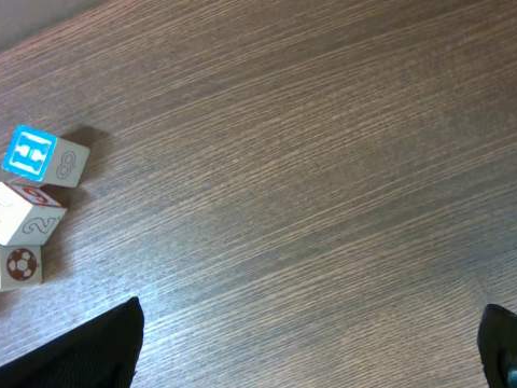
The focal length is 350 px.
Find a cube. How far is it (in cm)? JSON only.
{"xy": [45, 157], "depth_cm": 21.6}
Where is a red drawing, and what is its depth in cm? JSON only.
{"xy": [21, 264], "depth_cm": 22.2}
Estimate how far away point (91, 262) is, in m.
0.237
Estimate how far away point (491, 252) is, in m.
0.216
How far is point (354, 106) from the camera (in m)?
0.234
